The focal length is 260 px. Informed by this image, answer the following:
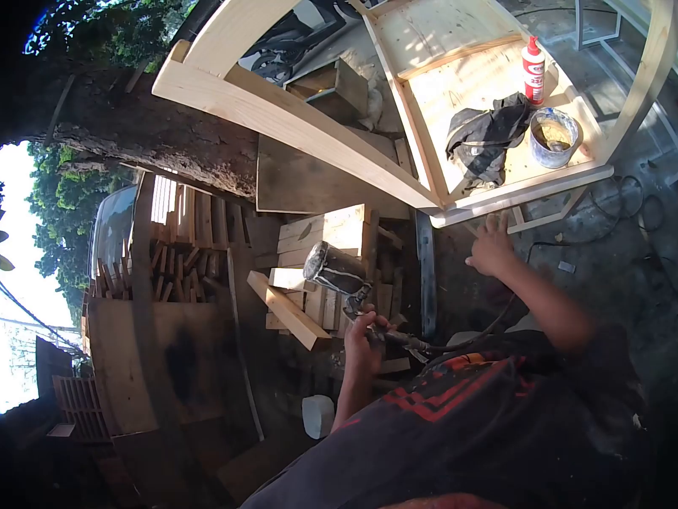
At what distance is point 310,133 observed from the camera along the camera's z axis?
0.268 metres

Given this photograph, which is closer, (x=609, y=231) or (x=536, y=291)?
(x=536, y=291)

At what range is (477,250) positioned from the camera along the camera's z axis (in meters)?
0.491

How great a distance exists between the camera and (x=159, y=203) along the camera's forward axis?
175.7 cm

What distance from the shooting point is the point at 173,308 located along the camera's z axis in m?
1.071

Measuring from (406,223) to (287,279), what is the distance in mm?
844

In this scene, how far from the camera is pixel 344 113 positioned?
4.622ft

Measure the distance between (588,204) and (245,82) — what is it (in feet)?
5.085

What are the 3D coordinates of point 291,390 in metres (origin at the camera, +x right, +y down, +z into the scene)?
(-0.263, 0.703, 1.208)

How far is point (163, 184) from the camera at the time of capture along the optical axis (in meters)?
1.703

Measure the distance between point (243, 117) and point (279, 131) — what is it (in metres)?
0.047

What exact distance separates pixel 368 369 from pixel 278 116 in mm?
418

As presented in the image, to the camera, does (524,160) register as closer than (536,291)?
No

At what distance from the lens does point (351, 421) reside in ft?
0.907

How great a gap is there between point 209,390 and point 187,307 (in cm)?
42.7

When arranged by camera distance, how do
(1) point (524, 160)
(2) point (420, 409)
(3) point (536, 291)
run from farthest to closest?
(1) point (524, 160), (3) point (536, 291), (2) point (420, 409)

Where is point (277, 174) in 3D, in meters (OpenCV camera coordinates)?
(-0.296, -0.373, 1.165)

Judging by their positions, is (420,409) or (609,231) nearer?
(420,409)

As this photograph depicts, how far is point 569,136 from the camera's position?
43.4 centimetres

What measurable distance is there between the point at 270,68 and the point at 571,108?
2775 mm

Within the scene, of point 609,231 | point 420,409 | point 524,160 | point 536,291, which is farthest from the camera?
point 609,231

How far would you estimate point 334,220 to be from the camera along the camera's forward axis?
1.197 meters

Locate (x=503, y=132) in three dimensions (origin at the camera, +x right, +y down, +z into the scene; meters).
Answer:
(0.420, -0.323, 0.527)
